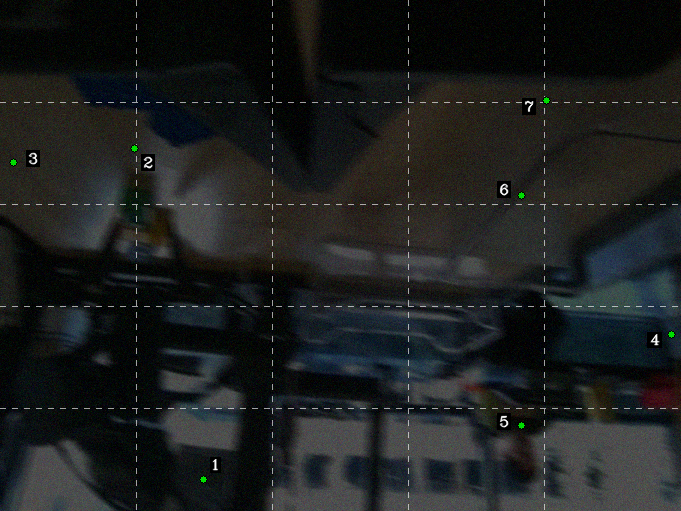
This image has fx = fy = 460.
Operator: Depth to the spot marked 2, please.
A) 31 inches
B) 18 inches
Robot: B
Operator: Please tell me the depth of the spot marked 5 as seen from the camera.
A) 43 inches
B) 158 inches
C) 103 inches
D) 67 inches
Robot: C
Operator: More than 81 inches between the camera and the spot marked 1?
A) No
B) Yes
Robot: A
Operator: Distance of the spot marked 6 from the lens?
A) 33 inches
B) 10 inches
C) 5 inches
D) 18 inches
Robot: D
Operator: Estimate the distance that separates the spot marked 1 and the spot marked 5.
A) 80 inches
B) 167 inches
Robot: A
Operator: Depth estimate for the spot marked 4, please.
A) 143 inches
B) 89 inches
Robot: A
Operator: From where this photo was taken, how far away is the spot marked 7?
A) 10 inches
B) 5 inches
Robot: A
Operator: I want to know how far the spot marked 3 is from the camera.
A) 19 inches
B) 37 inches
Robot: A
